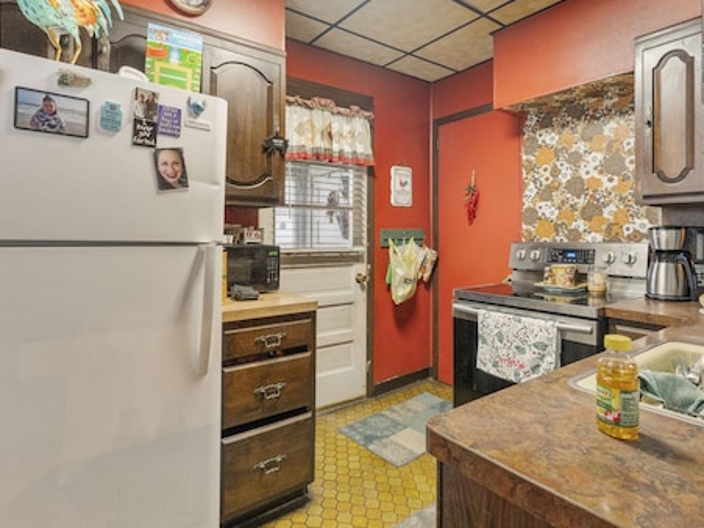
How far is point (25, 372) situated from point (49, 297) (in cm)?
20

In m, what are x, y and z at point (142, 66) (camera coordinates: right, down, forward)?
(-0.91, -0.86, 1.78)

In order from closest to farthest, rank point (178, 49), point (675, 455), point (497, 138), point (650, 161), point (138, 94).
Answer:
point (675, 455) < point (138, 94) < point (178, 49) < point (650, 161) < point (497, 138)

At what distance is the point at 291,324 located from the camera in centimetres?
180

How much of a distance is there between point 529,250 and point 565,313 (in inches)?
33.8

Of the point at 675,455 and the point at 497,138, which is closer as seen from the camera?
the point at 675,455

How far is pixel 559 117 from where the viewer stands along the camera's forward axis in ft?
8.40

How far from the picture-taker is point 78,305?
1.14m

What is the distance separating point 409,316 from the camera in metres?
3.39

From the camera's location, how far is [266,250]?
2.08 m

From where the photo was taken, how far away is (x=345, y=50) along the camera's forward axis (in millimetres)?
2877

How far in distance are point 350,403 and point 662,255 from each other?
220 cm

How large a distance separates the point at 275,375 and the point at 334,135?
181 cm

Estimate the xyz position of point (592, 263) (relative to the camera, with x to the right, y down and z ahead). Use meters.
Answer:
(1.37, 0.00, 2.25)

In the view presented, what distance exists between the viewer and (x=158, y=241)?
1266mm

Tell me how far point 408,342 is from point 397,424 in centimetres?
80

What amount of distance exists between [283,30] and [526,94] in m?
1.46

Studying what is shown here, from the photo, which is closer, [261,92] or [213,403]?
[213,403]

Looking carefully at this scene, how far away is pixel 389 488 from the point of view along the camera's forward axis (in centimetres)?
202

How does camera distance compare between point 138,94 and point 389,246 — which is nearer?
point 138,94

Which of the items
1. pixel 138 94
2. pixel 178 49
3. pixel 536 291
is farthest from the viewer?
pixel 536 291

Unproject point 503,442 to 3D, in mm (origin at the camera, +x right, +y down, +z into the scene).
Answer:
(218, 255, 571)

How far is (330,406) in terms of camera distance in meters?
2.95
